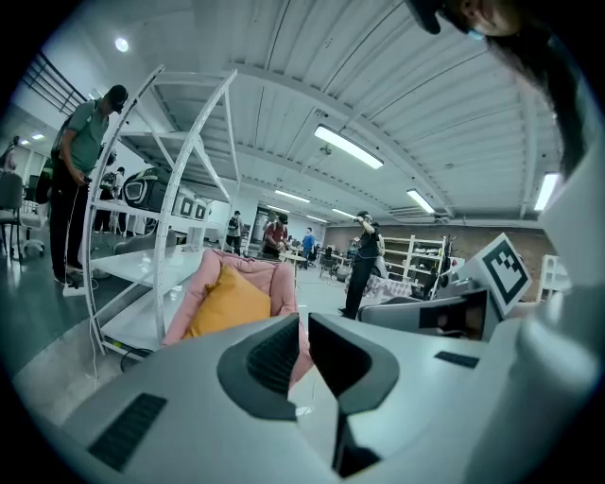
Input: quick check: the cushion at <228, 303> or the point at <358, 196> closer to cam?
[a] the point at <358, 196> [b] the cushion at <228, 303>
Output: b
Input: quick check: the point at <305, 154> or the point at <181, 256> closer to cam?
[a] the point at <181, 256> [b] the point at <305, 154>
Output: a
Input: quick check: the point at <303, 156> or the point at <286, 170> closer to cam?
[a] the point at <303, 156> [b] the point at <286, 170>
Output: a
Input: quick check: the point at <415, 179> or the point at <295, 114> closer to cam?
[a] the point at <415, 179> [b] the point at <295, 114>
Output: b
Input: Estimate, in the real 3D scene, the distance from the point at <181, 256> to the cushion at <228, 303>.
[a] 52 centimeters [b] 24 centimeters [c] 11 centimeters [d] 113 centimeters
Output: d
